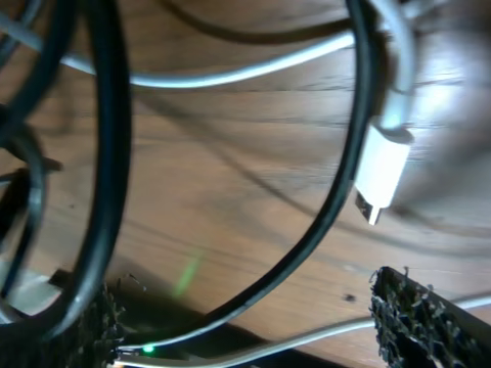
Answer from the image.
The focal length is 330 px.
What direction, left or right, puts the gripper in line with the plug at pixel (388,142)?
right
